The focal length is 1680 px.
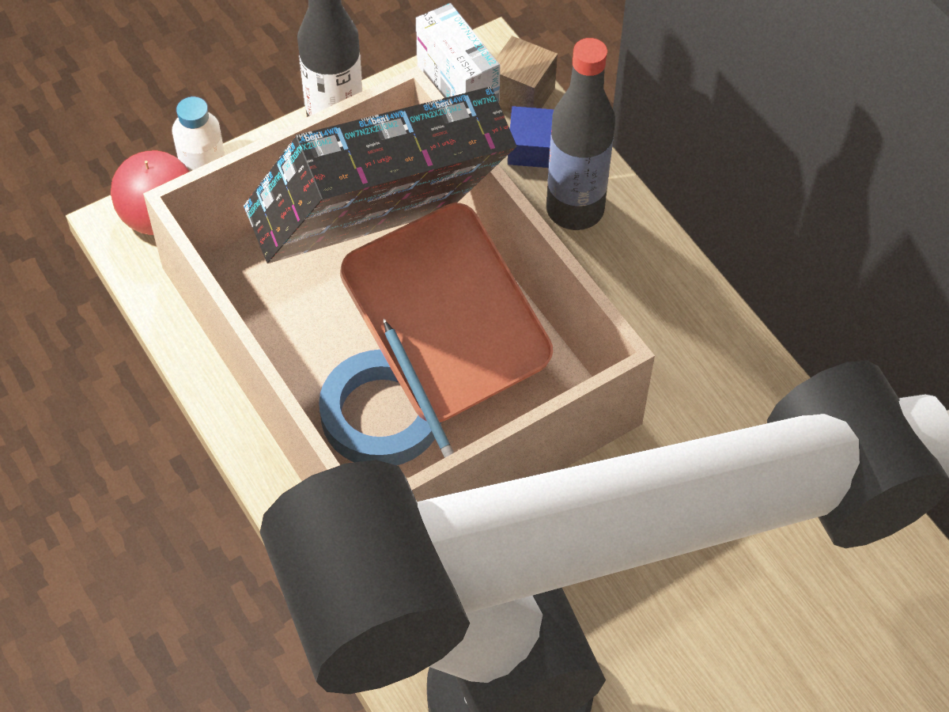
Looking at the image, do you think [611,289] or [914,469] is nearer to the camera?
[914,469]

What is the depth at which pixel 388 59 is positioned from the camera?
3.039 meters

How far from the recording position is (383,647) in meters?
1.084

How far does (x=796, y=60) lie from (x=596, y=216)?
264 millimetres

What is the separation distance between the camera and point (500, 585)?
1148mm

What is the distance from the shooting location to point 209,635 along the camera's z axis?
244.0 centimetres

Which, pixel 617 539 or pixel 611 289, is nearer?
pixel 617 539

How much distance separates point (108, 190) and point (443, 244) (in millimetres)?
1437

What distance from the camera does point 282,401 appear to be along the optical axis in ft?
4.756

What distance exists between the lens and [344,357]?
5.290ft

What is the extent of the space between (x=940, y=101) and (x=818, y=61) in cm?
17.9

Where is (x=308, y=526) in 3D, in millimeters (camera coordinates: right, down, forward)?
(-108, 111, 1095)

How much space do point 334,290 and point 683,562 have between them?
0.436 meters

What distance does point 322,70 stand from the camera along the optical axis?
1.651 meters

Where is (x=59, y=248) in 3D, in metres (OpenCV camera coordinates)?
(-0.693, -0.180, 2.809)

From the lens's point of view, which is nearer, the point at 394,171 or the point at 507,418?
the point at 394,171

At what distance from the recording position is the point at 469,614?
1.175 metres

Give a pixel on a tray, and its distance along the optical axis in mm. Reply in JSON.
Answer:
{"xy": [447, 309], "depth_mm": 1562}
